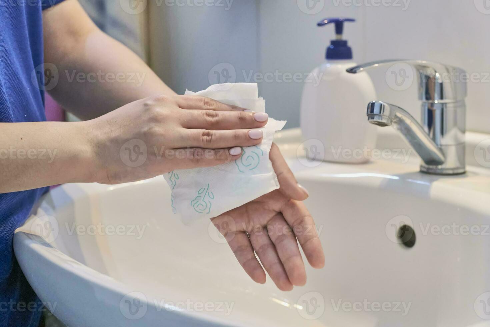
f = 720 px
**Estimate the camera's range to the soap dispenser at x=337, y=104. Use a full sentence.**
The soap dispenser at x=337, y=104 is at a depth of 92.9 centimeters.

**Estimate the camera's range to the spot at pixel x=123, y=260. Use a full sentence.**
The spot at pixel x=123, y=260 is at a depth of 84.9 centimeters.

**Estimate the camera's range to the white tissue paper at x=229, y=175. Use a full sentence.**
The white tissue paper at x=229, y=175 is at a depth of 70.8 centimeters.

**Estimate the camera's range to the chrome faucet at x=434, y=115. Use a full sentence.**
The chrome faucet at x=434, y=115 is at a depth of 84.3 centimeters.

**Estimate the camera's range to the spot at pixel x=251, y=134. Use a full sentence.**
The spot at pixel x=251, y=134 is at a depth of 69.2 centimeters.

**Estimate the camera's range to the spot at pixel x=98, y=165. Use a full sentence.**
The spot at pixel x=98, y=165 is at a depth of 68.0 centimeters.

